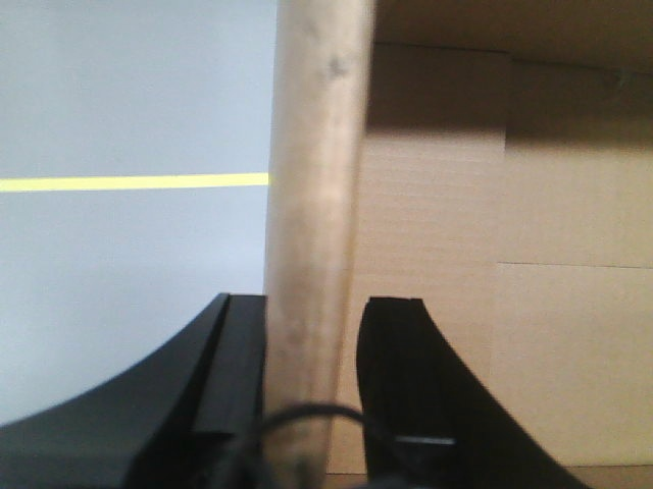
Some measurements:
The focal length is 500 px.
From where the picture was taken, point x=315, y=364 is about 8 centimeters away.
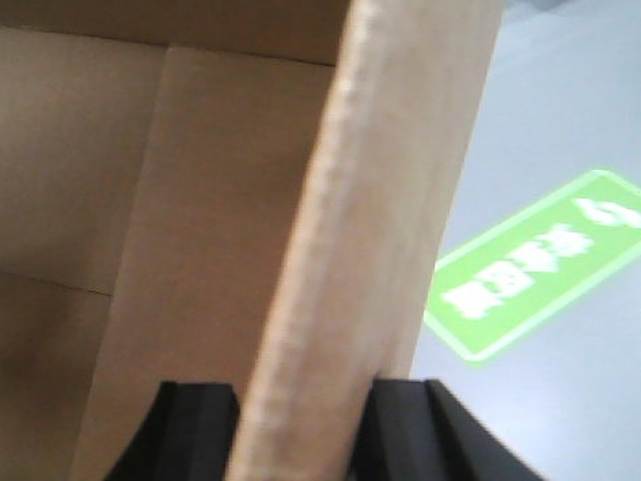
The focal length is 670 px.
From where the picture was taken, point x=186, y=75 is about 34 centimeters away.
